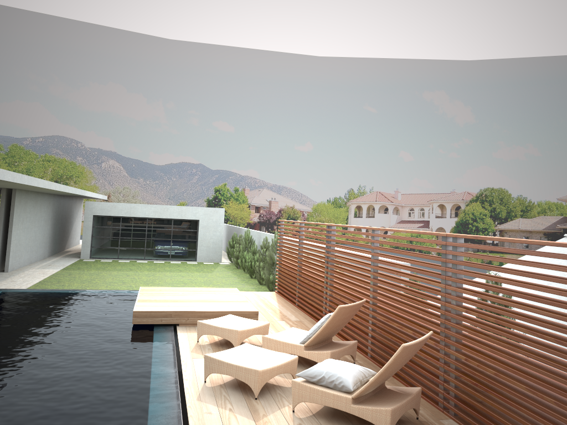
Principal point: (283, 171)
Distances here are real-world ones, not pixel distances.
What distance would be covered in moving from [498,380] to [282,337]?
288 cm

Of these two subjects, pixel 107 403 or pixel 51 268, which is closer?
pixel 107 403

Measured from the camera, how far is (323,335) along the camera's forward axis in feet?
19.5

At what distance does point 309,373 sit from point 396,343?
1724mm

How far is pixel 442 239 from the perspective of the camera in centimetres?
503

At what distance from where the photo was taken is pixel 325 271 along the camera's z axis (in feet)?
27.7

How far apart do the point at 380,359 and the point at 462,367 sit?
1758mm

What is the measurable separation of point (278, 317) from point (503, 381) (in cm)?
517

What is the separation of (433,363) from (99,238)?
70.9ft

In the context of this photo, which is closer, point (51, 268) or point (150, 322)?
point (150, 322)

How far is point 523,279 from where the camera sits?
12.3 metres

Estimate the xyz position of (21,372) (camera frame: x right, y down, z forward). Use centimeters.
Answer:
(-286, 220, 535)

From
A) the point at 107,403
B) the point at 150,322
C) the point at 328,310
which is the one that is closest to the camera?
the point at 107,403

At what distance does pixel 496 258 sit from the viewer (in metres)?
4.16

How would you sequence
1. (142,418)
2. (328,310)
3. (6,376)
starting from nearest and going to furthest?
(142,418), (6,376), (328,310)

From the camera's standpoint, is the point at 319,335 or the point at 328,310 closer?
the point at 319,335

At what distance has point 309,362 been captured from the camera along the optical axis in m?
6.22

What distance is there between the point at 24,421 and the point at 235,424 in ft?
5.84

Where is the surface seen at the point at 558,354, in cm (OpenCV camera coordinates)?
(194, 129, 345)

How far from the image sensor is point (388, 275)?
6.31m

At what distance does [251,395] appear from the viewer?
4981 millimetres

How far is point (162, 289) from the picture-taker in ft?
32.3

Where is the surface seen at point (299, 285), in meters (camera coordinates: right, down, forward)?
(0.32, 2.30, 9.85)
